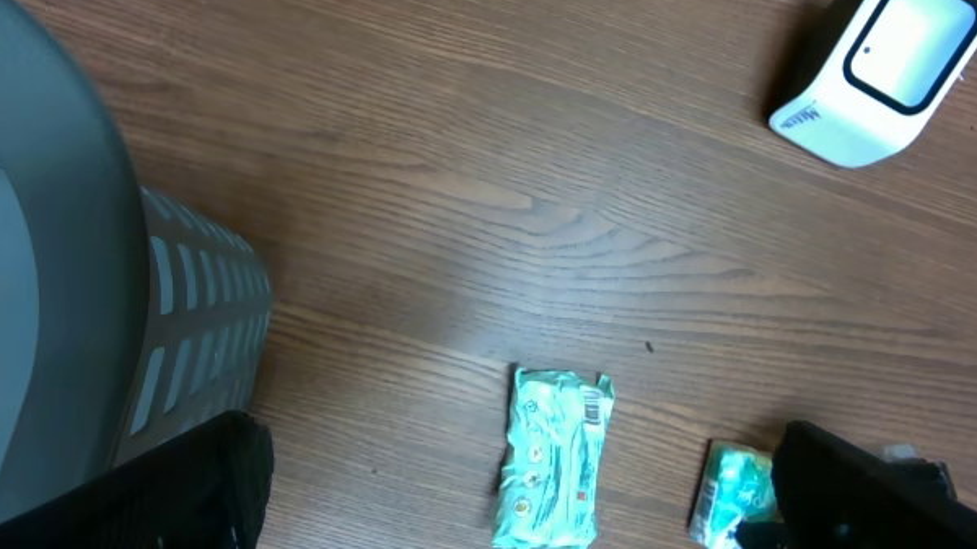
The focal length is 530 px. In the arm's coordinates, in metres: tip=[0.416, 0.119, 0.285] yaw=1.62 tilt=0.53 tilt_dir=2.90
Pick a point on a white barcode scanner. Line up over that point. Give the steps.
White barcode scanner: pixel (902, 28)
Where the gripper would land: (447, 323)
Offset right in the image: about 0.301 m
Offset up in the image: about 0.206 m
Image right, in the arm's axes = (cos(yaw), sin(yaw)) = (cos(1.62), sin(1.62)) = (-0.049, 0.999)
Image up, in the arm's axes = (-sin(yaw), cos(yaw)) = (-0.999, -0.049)
Move = offset right * image right + offset up * image up = 0.301 * (-0.049, 0.999) + 0.206 * (-0.999, -0.049) = (-0.221, 0.291) m
Target = tip + move = (0.416, 0.119) + (-0.221, 0.291) = (0.195, 0.410) m
Distance to move = sqrt((-0.221)^2 + 0.291^2) = 0.365 m
Lined up already (within 0.02 m)? 0.365 >= 0.02, so no
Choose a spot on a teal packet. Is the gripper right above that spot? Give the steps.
Teal packet: pixel (559, 404)
Where the gripper would land: (447, 323)
Offset right in the image: about 0.078 m
Offset up in the image: about -0.055 m
Image right, in the arm's axes = (cos(yaw), sin(yaw)) = (cos(1.62), sin(1.62)) = (-0.049, 0.999)
Image up, in the arm's axes = (-sin(yaw), cos(yaw)) = (-0.999, -0.049)
Move = offset right * image right + offset up * image up = 0.078 * (-0.049, 0.999) + (-0.055) * (-0.999, -0.049) = (0.051, 0.081) m
Target = tip + move = (0.416, 0.119) + (0.051, 0.081) = (0.467, 0.200) m
Distance to move = sqrt(0.051^2 + 0.081^2) = 0.096 m
Lined up (within 0.02 m)? 0.096 >= 0.02, so no
